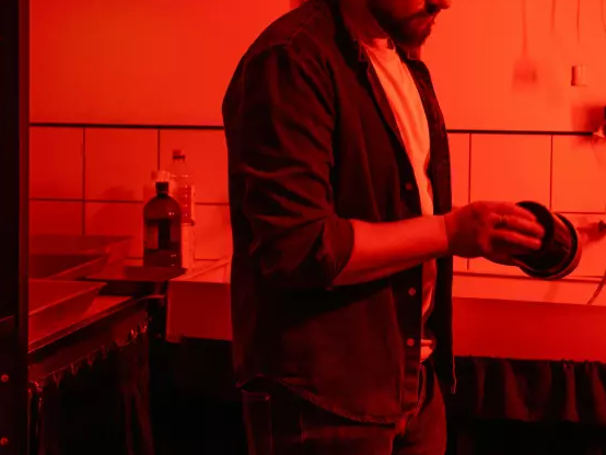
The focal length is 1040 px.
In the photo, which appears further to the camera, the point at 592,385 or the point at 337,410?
the point at 592,385

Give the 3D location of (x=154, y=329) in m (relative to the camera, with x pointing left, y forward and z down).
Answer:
(0.32, 2.25, 0.22)

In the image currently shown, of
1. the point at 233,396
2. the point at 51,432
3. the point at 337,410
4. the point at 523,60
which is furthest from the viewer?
the point at 523,60

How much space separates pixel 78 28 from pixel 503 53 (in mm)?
1136

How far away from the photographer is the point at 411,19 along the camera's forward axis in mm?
1464

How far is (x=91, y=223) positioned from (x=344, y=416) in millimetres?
1566

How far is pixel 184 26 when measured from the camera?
9.00 ft

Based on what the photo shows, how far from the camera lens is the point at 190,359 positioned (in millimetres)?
2178

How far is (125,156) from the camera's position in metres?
2.76

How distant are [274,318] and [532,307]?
823mm

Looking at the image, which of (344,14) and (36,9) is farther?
(36,9)

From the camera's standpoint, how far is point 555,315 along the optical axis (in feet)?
6.67

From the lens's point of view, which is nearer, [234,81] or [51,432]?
[234,81]

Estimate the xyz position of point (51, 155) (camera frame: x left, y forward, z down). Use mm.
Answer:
(682, 2798, -195)

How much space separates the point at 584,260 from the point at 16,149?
1.86m

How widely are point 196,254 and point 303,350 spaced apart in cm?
139

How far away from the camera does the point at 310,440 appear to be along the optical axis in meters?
1.37

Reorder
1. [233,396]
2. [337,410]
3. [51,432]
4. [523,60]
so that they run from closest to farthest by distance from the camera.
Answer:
[337,410] → [51,432] → [233,396] → [523,60]

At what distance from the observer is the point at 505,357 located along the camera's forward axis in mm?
2053

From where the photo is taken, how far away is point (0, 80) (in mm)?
1053

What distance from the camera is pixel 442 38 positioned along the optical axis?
8.64 ft

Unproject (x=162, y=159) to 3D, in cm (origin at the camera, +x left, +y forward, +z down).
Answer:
(37, 275, -18)

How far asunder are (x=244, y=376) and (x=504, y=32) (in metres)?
1.50
